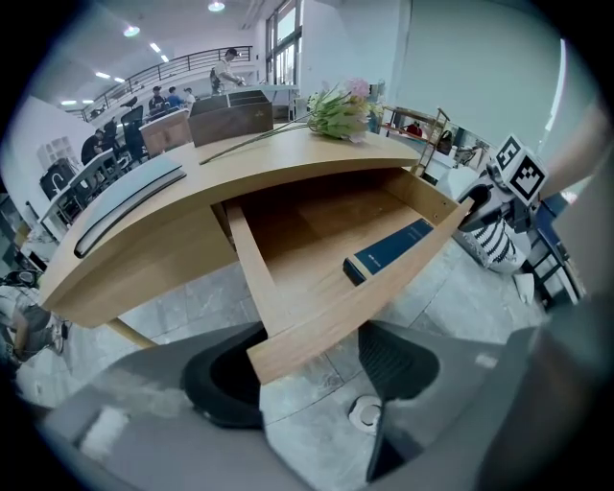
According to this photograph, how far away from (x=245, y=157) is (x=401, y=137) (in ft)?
6.403

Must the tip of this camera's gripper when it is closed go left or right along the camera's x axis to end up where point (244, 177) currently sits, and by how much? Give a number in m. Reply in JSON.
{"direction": "left", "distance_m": 0.062}

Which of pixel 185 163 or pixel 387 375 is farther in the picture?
pixel 185 163

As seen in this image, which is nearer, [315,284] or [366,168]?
[315,284]

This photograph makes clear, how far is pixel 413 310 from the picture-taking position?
45.6 centimetres

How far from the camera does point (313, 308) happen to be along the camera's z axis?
11.8 cm

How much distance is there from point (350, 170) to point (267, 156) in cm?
9.6

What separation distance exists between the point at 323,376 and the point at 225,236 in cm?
43.7

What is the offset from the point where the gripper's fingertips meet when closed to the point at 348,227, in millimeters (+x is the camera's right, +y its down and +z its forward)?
(38, -79, 59)

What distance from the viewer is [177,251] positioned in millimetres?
137

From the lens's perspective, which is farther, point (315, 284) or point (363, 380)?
point (363, 380)

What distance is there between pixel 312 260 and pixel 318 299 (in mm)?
38

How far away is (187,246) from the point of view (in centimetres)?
14.2

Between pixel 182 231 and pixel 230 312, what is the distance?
410 millimetres

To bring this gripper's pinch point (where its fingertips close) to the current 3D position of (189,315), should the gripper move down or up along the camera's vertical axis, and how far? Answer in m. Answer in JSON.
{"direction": "down", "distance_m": 0.186}

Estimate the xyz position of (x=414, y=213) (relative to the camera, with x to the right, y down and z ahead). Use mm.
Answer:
(205, -70, 243)

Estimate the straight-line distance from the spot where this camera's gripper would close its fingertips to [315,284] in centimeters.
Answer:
2.9

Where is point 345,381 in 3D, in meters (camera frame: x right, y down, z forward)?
(0.102, 0.379, 0.322)

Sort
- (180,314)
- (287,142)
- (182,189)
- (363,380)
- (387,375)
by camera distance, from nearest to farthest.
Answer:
(387,375)
(182,189)
(287,142)
(363,380)
(180,314)

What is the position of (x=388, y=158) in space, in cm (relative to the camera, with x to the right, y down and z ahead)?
(10.9, -12.7, 16.9)

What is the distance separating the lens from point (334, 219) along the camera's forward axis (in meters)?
0.197

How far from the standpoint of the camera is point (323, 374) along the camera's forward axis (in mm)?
336

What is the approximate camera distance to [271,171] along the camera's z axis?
0.114 metres

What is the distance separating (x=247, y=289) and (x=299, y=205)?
40.2cm

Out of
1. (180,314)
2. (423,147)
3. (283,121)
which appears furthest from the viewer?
(283,121)

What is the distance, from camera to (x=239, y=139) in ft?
0.765

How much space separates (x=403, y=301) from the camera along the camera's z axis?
18.89 inches
